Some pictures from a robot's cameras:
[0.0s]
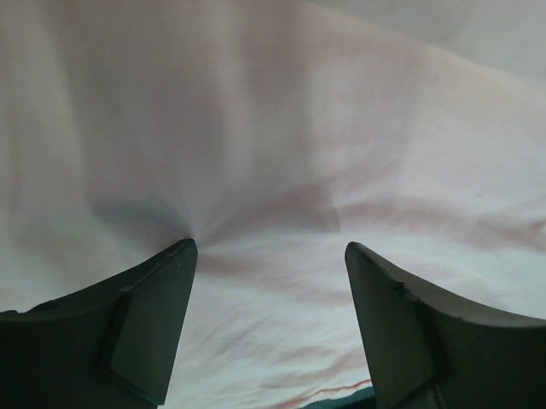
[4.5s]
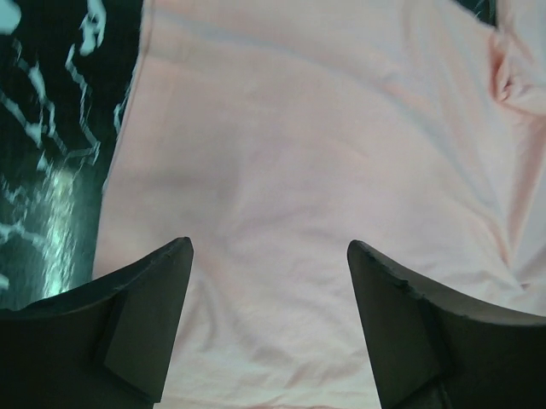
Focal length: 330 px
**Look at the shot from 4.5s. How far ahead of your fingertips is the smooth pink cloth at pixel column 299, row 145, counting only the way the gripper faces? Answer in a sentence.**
Depth-wise, along the approach, the smooth pink cloth at pixel column 299, row 145 lies in front of the fingers by 135mm.

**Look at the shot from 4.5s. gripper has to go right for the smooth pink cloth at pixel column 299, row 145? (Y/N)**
Y

